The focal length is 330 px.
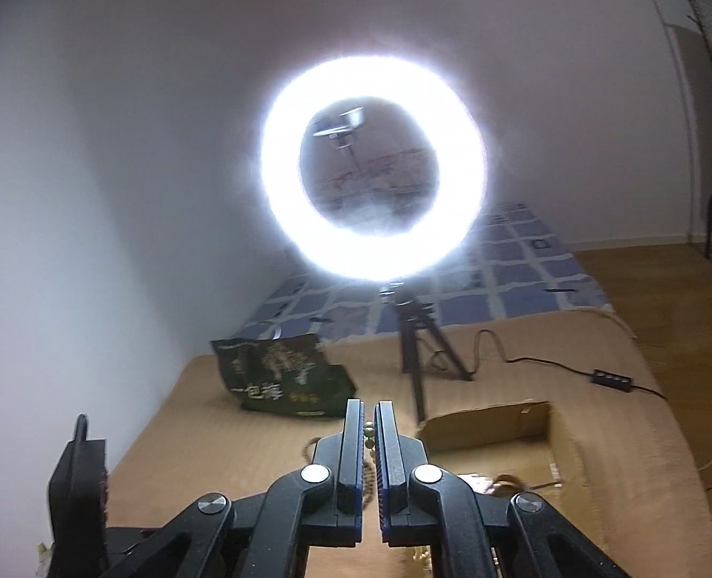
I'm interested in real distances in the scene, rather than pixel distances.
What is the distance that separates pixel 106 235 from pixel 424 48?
145.6cm

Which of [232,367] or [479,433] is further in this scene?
[232,367]

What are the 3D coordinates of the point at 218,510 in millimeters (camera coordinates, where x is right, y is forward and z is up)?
(-32, 57, -49)

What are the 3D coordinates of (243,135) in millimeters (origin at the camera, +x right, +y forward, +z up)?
(-423, 1108, 591)

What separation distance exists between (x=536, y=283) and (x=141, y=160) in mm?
1027

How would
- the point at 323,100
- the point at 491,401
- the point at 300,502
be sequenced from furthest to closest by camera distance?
1. the point at 491,401
2. the point at 323,100
3. the point at 300,502

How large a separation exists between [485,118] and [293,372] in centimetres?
141.9

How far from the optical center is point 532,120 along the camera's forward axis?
123.9 cm

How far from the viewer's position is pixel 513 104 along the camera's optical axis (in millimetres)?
1230

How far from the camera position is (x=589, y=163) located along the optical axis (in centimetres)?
123.8

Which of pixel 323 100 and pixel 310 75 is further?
pixel 323 100

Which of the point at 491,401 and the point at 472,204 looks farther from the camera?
the point at 491,401

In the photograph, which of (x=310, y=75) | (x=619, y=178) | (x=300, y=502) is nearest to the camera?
(x=300, y=502)

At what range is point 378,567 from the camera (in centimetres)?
24.8

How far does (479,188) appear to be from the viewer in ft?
0.99

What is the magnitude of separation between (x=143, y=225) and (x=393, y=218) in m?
0.65

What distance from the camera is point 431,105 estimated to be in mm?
276

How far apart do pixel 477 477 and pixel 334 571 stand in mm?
193

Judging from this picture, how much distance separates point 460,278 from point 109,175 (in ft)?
3.03

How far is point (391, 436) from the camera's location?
0.09 meters

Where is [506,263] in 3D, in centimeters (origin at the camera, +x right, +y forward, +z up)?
(41.4, 84.1, 7.7)

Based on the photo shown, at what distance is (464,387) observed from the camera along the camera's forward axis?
467 mm

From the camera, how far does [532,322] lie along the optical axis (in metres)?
0.55
